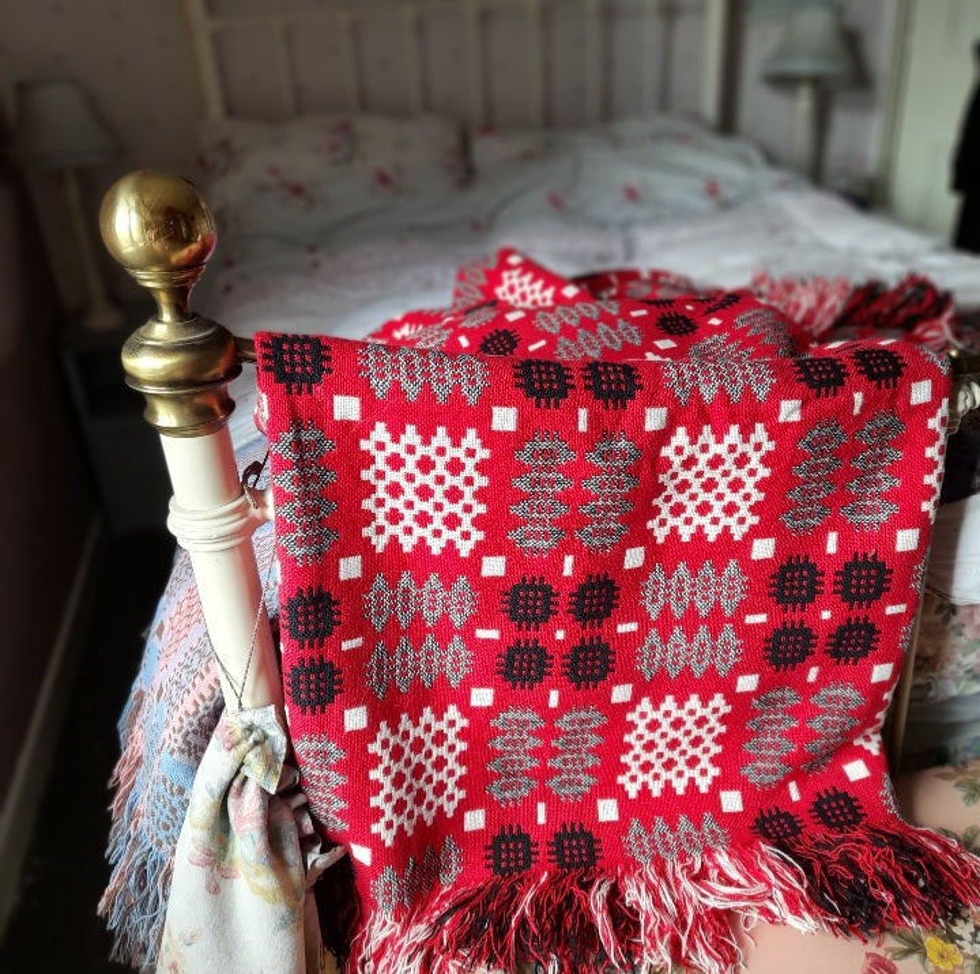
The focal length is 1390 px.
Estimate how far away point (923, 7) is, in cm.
331.2
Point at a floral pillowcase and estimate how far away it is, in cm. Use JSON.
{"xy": [324, 168], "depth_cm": 278.0}
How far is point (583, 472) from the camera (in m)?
1.177
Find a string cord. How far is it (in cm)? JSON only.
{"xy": [262, 597], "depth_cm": 121.9}
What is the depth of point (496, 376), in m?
1.147
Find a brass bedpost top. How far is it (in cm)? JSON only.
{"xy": [170, 271], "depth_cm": 107.3}
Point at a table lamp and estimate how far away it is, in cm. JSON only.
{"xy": [66, 153], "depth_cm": 266.3}
